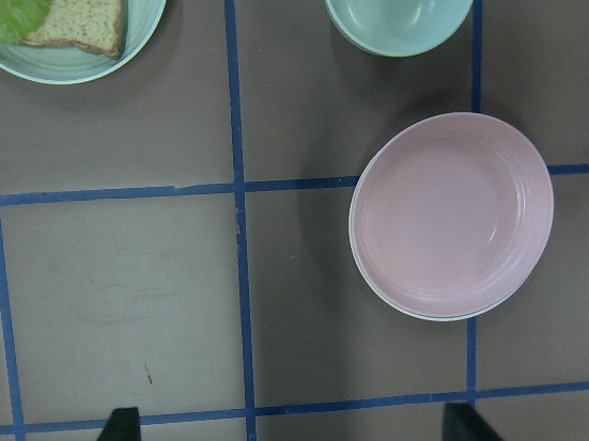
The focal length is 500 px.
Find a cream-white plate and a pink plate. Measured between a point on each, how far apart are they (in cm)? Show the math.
Cream-white plate: pixel (39, 65), depth ≈ 46.4 cm
Pink plate: pixel (452, 210), depth ≈ 50.9 cm
Difference across the image ≈ 42.7 cm
Depth difference = 50.9 − 46.4 = 4.5 cm
Straight-line distance = √(difference across the image² + depth difference²) = √(42.7² + 4.5²) = 42.9 cm
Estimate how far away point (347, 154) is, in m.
0.501
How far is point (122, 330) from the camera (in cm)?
51.2
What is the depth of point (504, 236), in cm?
51.2
